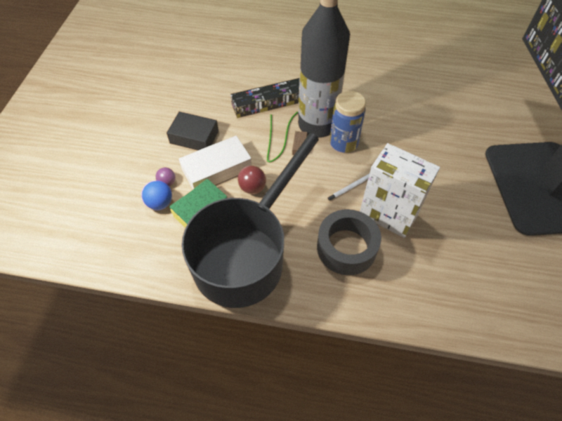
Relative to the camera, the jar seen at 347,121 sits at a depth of 903 millimetres.
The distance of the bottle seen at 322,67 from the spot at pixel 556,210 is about 530 millimetres.
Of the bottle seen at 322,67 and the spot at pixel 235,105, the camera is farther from the spot at pixel 235,105.
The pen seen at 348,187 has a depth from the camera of 930 millimetres.
